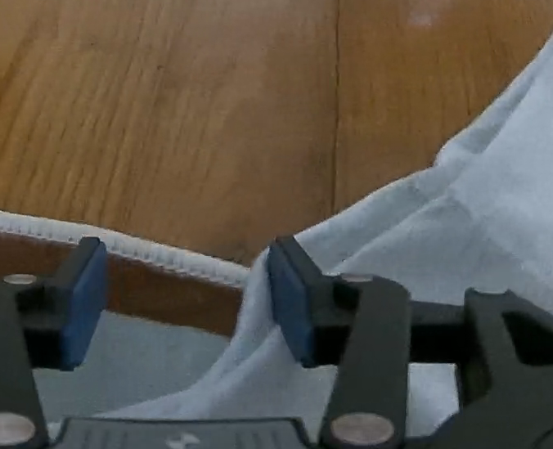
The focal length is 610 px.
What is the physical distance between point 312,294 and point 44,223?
0.116 meters

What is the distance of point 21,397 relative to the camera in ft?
0.220

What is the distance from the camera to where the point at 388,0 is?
0.259m

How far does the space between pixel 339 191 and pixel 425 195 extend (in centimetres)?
3.5

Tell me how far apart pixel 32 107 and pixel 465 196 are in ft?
0.529

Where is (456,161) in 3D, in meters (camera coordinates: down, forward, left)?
(-0.019, 0.190, -0.058)

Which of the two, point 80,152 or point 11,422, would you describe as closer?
point 11,422

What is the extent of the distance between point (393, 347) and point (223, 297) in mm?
101

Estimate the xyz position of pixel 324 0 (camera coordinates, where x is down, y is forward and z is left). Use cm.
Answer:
(-9.9, 25.7, -2.3)

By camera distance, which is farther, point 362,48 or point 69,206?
point 362,48

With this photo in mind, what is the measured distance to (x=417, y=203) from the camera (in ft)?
0.588

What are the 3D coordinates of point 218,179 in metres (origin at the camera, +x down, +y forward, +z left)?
(-0.015, 0.205, 0.020)

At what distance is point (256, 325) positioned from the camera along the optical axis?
160mm

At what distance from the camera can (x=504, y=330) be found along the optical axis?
87 mm

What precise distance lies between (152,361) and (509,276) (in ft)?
0.341

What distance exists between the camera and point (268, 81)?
0.230 m

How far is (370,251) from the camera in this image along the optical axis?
0.557 ft

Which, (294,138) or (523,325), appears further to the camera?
(294,138)

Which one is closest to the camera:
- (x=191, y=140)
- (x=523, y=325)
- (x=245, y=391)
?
(x=523, y=325)

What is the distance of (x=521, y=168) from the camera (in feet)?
0.637

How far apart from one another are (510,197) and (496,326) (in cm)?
10.6

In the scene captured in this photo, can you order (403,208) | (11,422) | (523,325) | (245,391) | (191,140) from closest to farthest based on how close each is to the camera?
(11,422)
(523,325)
(245,391)
(403,208)
(191,140)

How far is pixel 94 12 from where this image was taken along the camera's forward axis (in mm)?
248
